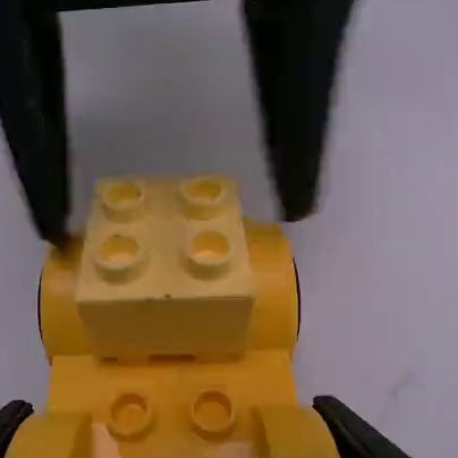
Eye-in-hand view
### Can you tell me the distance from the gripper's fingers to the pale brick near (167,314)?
~2.9 cm

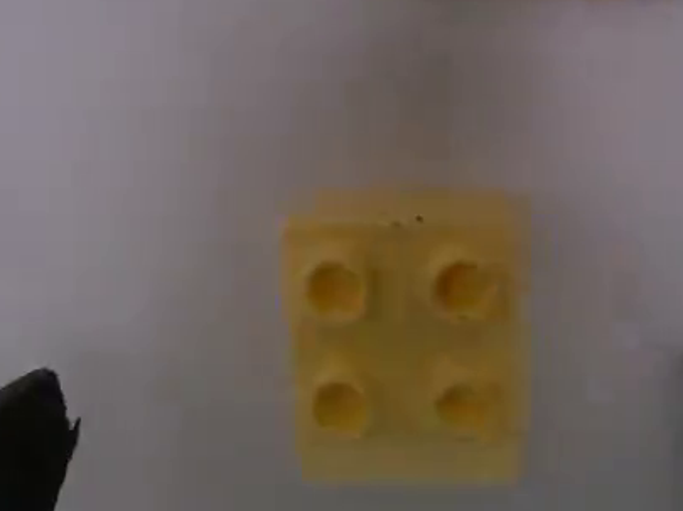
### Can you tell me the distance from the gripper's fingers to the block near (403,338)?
~1.1 cm

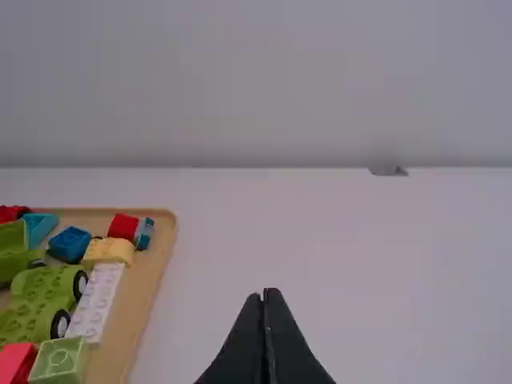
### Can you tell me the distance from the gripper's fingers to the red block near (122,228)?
~32.6 cm

